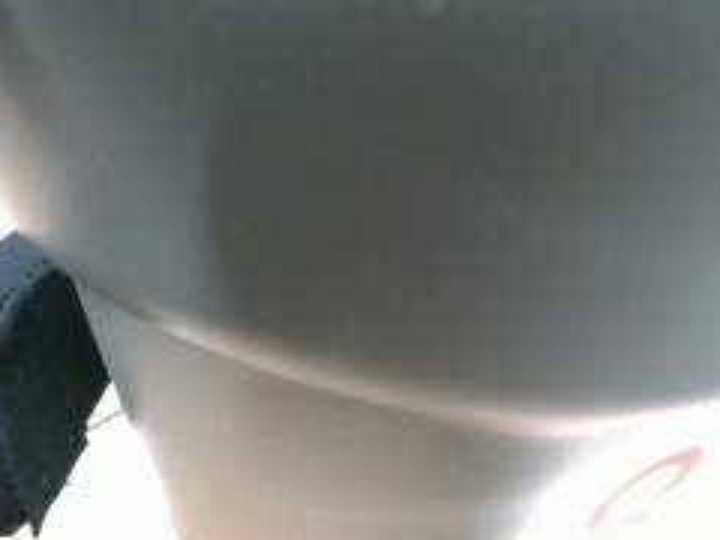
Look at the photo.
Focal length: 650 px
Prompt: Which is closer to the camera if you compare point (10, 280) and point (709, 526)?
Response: point (10, 280)

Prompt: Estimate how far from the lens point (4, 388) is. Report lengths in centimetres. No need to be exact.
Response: 7

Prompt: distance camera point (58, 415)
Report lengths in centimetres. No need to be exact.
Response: 8

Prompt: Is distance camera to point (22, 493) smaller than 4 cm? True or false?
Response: false

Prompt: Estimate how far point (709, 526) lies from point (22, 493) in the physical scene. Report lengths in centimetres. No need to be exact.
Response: 28

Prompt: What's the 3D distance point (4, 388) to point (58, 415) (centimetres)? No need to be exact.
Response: 1

